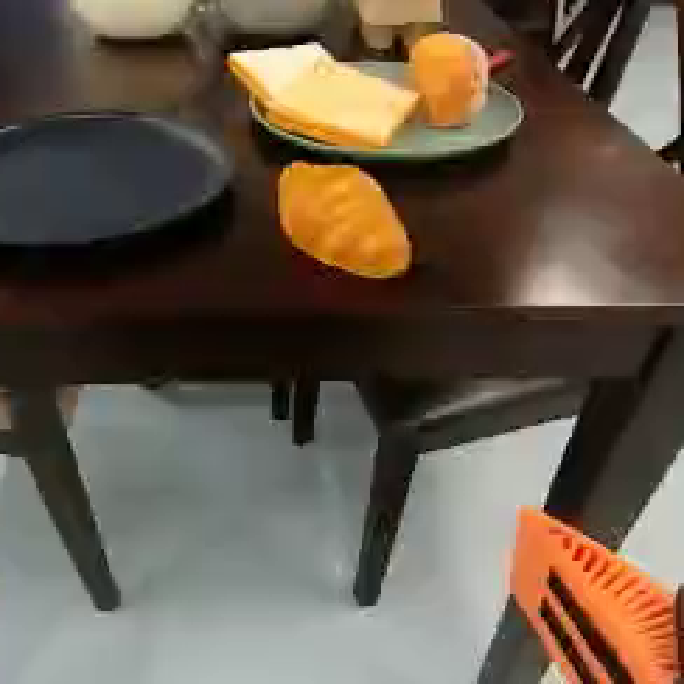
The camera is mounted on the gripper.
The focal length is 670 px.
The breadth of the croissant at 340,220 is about 0.089 m.
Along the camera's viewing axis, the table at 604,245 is 0.472 m out.
